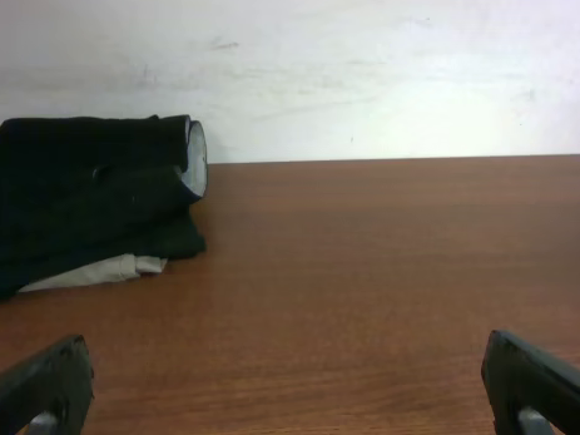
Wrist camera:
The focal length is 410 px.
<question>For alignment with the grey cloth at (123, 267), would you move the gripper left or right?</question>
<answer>Left.</answer>
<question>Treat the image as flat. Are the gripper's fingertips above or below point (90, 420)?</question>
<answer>Above.</answer>
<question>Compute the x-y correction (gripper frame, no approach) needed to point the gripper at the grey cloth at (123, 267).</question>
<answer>151 mm to the left; 135 mm down.</answer>
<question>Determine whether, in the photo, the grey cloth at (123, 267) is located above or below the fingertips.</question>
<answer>Above.</answer>
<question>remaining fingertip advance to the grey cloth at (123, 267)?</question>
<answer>234 mm.</answer>
